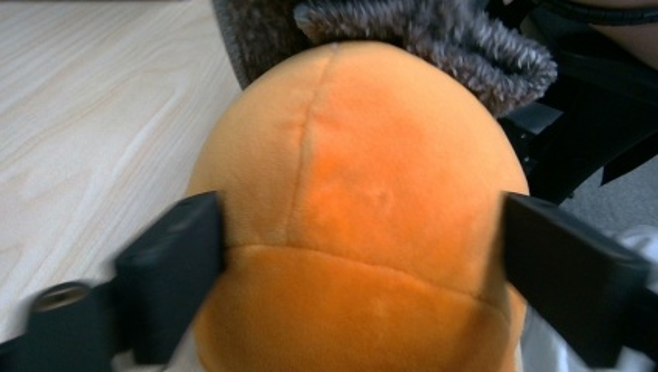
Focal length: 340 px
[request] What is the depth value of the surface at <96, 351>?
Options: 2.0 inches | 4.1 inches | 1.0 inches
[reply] 2.0 inches
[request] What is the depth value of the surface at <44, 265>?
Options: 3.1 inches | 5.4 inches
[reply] 5.4 inches
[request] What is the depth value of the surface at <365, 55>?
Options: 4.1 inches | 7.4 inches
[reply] 4.1 inches
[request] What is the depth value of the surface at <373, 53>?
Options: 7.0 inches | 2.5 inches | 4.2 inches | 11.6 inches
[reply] 4.2 inches
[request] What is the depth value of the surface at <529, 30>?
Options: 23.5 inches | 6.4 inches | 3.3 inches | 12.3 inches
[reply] 12.3 inches
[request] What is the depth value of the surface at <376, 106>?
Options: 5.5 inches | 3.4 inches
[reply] 3.4 inches
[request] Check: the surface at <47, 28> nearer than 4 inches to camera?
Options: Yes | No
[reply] No
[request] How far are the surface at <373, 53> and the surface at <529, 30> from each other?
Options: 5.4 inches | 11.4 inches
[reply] 11.4 inches
